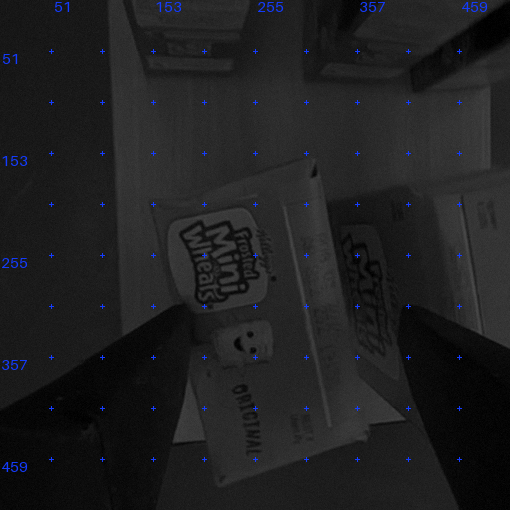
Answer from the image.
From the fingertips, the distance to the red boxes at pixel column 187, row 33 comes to 121 mm.
